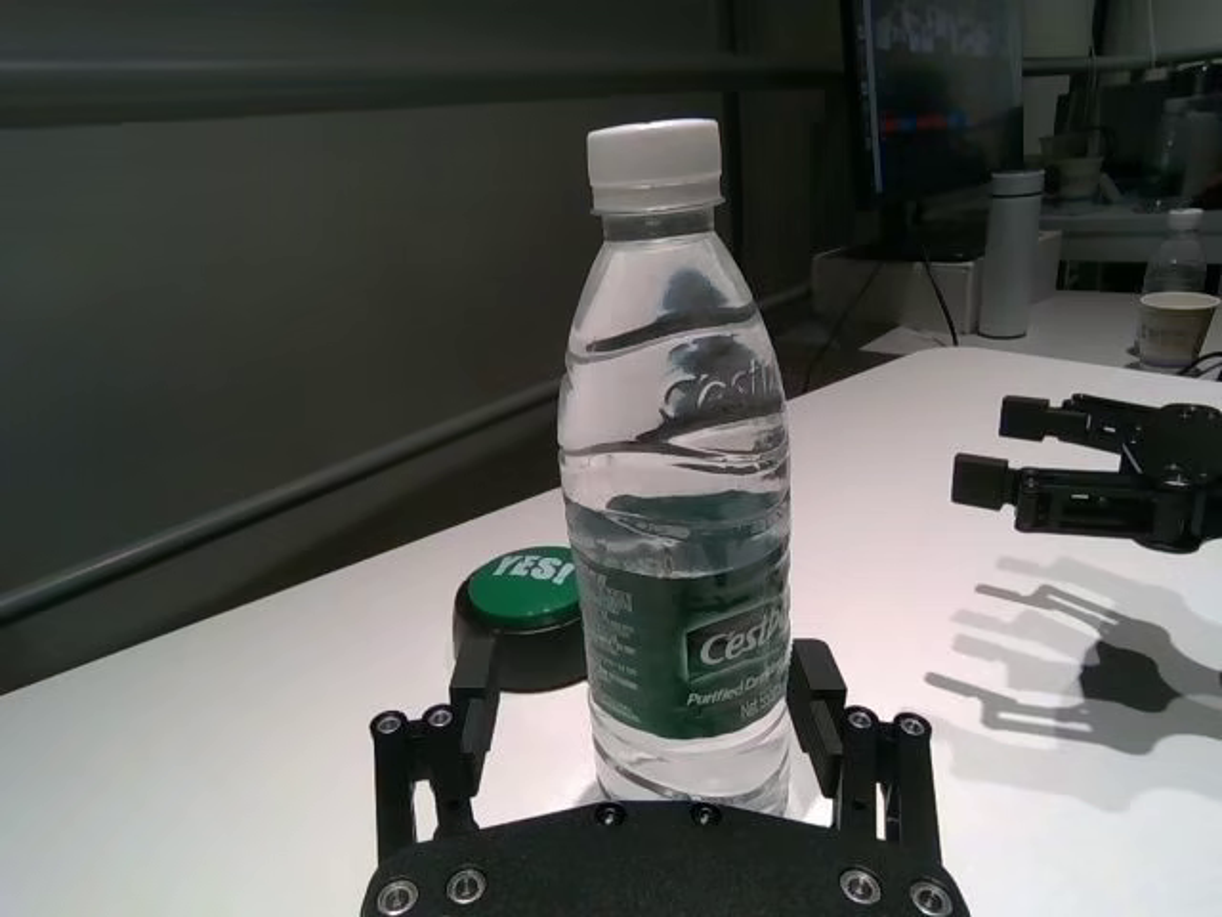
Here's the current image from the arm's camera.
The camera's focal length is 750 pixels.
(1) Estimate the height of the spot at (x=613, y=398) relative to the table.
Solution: 168 mm.
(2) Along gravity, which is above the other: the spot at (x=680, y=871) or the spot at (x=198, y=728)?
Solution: The spot at (x=680, y=871).
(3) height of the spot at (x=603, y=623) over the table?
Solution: 101 mm.
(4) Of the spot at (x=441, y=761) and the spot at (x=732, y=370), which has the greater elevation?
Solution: The spot at (x=732, y=370).
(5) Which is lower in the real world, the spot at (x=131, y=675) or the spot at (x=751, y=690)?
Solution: The spot at (x=131, y=675).
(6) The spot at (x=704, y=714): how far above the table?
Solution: 74 mm.
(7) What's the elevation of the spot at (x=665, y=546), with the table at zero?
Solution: 129 mm.
